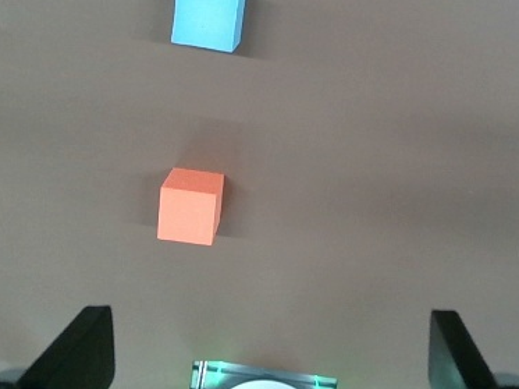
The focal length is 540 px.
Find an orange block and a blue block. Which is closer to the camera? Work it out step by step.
Orange block: at (189, 209), depth ~ 58.0 cm
Blue block: at (208, 17), depth ~ 51.6 cm
Depths: 51.6 < 58.0
Closer: blue block
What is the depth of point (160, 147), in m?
0.620
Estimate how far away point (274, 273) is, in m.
0.673
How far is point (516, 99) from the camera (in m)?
0.611
